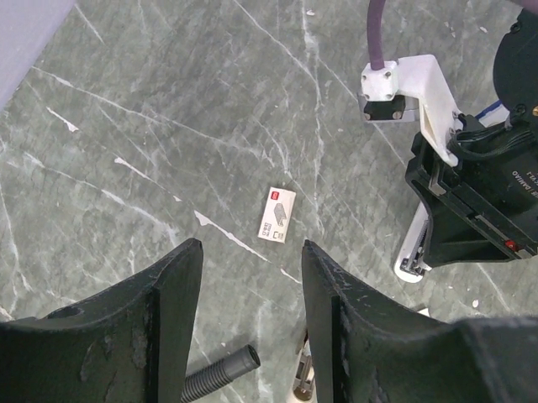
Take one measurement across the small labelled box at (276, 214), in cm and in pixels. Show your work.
Physical size ≈ 5.4 cm
Endpoints: (270, 240), (283, 189)
Size in pixels = sqrt((283 - 270)^2 + (240 - 189)^2) = 53 px
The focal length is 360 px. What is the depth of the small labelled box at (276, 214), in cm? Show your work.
Distance = focal length * physical size / size in pixels = 360 * 5.4 / 53 = 36.7 cm
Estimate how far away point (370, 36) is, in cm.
19.3
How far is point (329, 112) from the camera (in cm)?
39.8
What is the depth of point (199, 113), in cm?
41.3
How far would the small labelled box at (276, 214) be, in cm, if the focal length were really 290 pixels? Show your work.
Distance = focal length * physical size / size in pixels = 290 * 5.4 / 53 = 29.5 cm
